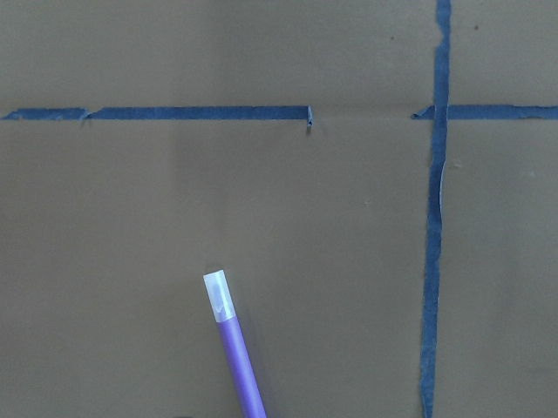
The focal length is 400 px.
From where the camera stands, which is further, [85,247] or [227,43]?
[85,247]

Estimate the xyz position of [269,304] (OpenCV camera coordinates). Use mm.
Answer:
(-8, 72, 298)

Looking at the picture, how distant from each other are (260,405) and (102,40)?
30.9cm

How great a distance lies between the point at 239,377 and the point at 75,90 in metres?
0.262

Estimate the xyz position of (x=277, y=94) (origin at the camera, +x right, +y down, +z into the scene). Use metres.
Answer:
(-0.002, -0.084, 0.298)

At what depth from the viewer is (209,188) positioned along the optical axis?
30.7 centimetres

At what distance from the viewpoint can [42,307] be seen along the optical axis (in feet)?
1.095

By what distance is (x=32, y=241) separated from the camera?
0.336 m

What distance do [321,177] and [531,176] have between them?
13.9cm

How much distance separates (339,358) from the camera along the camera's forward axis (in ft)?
0.948

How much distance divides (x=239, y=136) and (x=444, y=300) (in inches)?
7.36

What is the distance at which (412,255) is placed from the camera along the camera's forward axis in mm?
280

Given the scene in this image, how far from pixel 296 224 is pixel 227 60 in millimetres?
134

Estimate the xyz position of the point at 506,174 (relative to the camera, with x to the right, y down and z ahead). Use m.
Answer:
(0.152, -0.022, 0.269)

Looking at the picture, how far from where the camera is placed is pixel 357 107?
287 millimetres

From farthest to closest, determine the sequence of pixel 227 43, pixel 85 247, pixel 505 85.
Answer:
pixel 85 247, pixel 227 43, pixel 505 85

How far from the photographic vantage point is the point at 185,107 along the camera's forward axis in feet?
1.022

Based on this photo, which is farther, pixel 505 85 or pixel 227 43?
pixel 227 43

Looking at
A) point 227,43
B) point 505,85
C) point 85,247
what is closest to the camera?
point 505,85

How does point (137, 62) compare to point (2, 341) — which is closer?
point (137, 62)

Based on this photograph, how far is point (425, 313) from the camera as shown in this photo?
279mm

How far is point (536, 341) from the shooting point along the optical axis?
265mm
